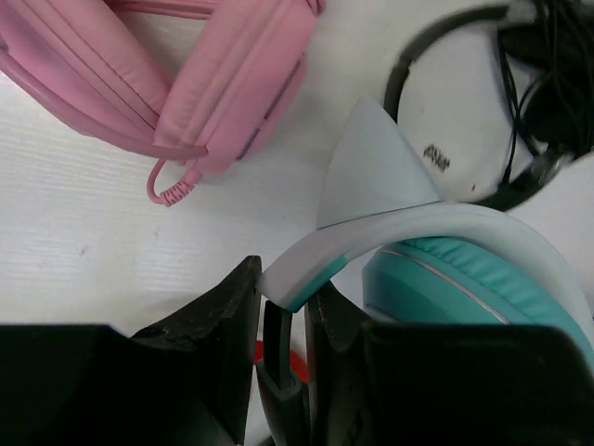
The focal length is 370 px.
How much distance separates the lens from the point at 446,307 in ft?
0.386

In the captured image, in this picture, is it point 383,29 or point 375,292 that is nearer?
point 375,292

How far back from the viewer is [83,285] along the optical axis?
260mm

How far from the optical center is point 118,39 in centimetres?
13.5

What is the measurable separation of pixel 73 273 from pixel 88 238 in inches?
1.15

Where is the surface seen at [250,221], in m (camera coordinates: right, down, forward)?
(-0.035, -0.004, 0.275)

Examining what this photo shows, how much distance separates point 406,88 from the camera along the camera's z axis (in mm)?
271

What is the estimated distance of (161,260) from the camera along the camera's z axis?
10.57 inches

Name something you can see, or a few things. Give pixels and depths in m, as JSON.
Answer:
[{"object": "teal headphones", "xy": [445, 271], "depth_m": 0.122}, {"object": "small dark logo", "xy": [434, 160], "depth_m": 0.298}]

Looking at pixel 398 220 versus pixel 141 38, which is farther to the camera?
pixel 141 38

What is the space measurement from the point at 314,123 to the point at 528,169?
0.587ft

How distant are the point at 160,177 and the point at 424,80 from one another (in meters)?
0.205

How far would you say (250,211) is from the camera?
27.3cm

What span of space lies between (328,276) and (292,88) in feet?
0.333

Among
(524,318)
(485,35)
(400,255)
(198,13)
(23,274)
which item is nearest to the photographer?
(524,318)

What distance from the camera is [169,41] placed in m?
0.221

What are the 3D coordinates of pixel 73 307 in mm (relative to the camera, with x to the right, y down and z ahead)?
(-163, 59, 263)

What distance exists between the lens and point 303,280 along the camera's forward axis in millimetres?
109
